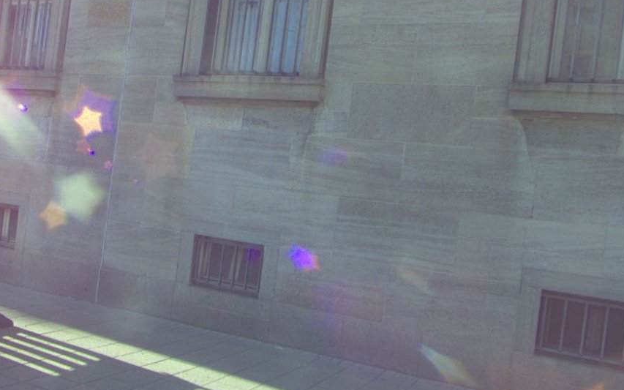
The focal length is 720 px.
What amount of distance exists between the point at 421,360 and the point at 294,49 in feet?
10.8

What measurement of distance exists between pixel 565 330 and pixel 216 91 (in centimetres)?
388

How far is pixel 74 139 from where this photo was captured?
27.1 ft

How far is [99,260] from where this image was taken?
8.06 metres

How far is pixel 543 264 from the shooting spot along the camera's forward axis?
6576 millimetres

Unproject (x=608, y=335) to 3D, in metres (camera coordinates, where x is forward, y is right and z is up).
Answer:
(6.48, 2.34, -1.10)

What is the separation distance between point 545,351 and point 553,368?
17 centimetres

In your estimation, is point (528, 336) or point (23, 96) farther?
point (23, 96)

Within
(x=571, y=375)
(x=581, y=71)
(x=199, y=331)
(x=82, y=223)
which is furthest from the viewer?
(x=82, y=223)

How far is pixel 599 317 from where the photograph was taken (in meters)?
6.60

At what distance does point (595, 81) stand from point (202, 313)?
4.15 meters

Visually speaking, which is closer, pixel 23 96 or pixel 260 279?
pixel 260 279

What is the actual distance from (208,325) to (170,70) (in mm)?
2721

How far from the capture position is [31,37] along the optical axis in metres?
9.00

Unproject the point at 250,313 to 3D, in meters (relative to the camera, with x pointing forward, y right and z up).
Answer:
(7.39, -0.65, -1.16)

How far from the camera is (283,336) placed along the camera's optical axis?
7246mm

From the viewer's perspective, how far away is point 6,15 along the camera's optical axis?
9.17 meters

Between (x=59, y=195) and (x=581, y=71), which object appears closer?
(x=581, y=71)

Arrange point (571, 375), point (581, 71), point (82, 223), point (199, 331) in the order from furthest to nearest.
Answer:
point (82, 223), point (199, 331), point (581, 71), point (571, 375)

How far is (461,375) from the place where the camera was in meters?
6.72

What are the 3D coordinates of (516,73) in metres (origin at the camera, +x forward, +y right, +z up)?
(6.75, 1.70, 1.00)

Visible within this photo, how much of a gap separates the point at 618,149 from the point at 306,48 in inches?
112

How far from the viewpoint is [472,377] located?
6.67 meters
